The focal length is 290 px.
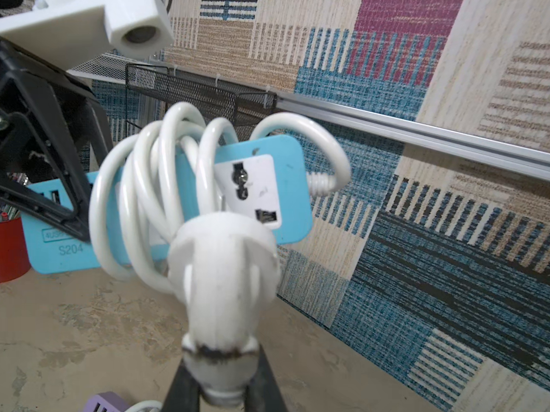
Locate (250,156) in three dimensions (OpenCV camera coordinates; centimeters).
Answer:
(-1.4, -2.4, 14.9)

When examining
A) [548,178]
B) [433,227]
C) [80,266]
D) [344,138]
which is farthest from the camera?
[344,138]

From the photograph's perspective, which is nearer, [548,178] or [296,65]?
[548,178]

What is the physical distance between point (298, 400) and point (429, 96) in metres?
0.467

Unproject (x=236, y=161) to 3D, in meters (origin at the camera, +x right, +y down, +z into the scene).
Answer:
(-0.021, -0.022, 0.148)

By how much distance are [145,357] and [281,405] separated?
43.4cm

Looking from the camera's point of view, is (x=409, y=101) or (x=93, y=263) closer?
(x=93, y=263)

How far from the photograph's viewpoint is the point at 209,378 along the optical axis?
8.5 centimetres

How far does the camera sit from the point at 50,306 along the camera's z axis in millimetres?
429

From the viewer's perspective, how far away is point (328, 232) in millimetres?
599

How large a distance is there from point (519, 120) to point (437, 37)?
0.148 m

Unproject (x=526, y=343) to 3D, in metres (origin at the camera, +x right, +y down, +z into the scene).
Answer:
(0.346, 0.182, 0.485)

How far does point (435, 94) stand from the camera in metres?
0.475

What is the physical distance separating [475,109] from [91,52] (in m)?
0.487

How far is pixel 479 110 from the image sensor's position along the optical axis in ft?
1.497

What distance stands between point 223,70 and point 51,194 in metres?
0.572

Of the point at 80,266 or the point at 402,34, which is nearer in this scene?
the point at 80,266

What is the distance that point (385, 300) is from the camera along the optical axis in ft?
1.860

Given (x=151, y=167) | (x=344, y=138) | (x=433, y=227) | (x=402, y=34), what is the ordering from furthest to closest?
(x=344, y=138) > (x=433, y=227) > (x=402, y=34) > (x=151, y=167)

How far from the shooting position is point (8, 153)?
0.133 m

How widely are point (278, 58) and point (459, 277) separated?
0.471m

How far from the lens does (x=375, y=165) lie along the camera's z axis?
0.538m

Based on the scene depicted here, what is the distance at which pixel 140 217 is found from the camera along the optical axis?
125 mm
